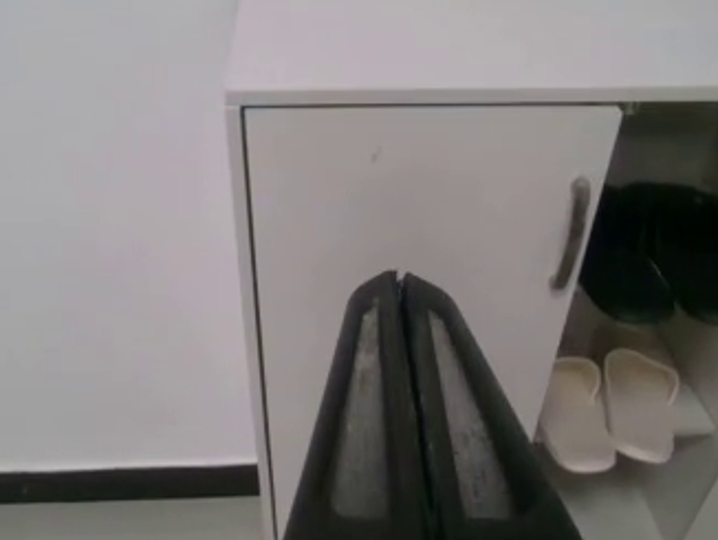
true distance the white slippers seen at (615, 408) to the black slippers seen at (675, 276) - 18.9 cm
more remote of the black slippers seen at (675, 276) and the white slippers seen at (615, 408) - the white slippers
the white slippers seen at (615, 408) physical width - 7.3 cm
